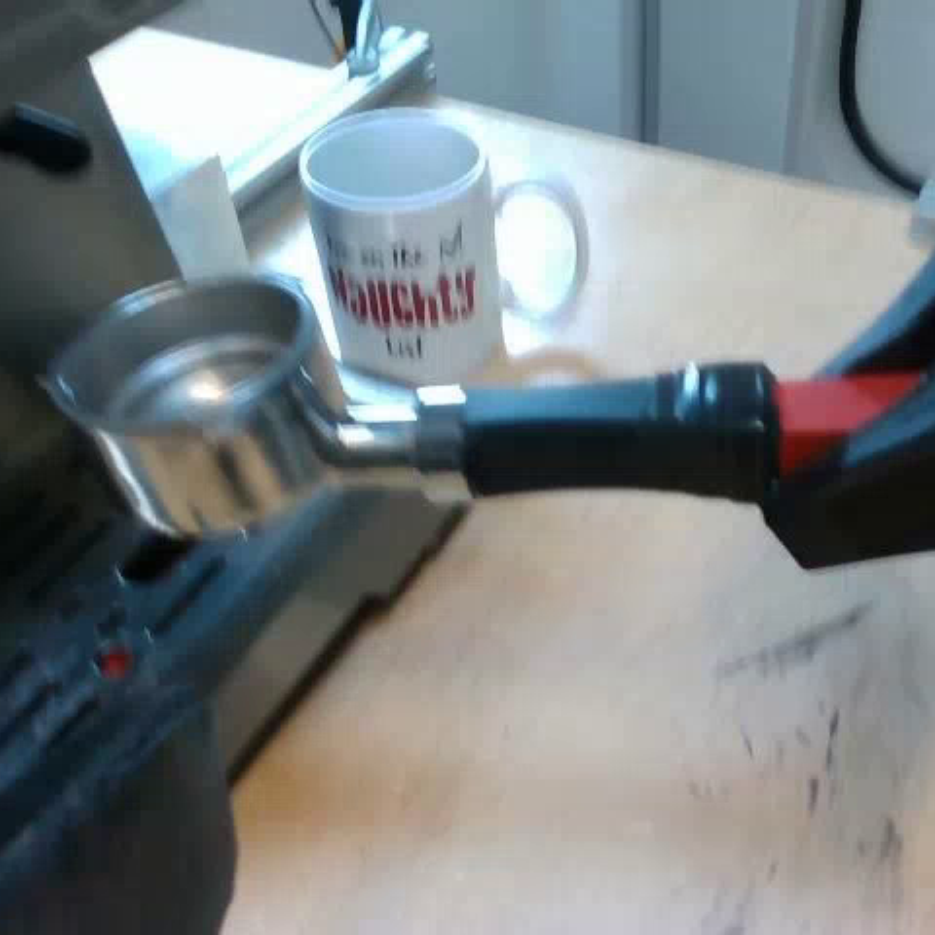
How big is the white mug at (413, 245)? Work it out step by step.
True size ≈ 11.7 cm
Endpoints: (322, 266), (579, 208)
Size in the image = sqrt((579 - 322)^2 + (266 - 208)^2) = 263 px
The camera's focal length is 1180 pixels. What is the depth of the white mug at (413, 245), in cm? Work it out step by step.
Depth = focal length * true size / size in the image = 1180 * 11.7 / 263 = 52.5 cm
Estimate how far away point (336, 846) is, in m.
0.39
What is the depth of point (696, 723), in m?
0.42
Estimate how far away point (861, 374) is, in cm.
26.7
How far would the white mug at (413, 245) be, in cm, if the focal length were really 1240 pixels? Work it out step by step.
Depth = focal length * true size / size in the image = 1240 * 11.7 / 263 = 55.2 cm
